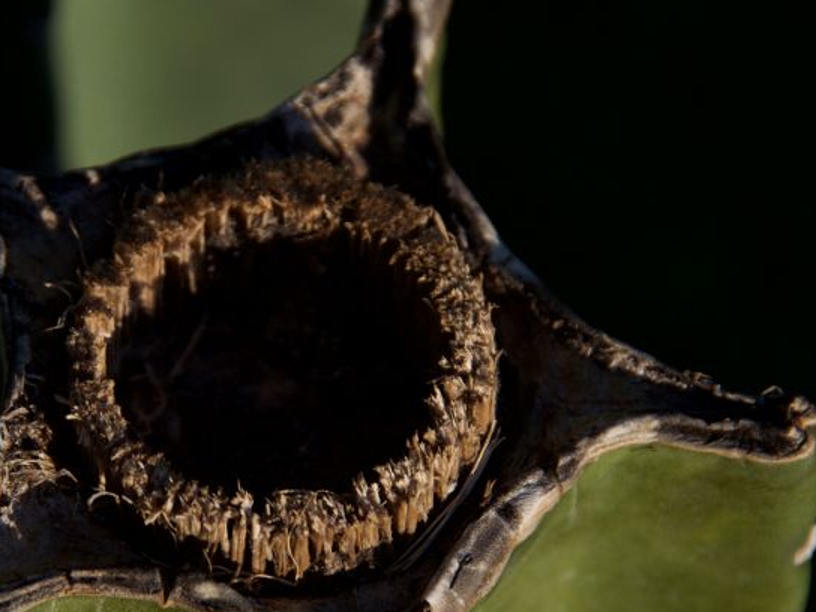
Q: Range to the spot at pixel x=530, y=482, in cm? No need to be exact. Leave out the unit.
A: 24
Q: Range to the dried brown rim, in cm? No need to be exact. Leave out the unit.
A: 24
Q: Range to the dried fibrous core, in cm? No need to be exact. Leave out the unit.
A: 27
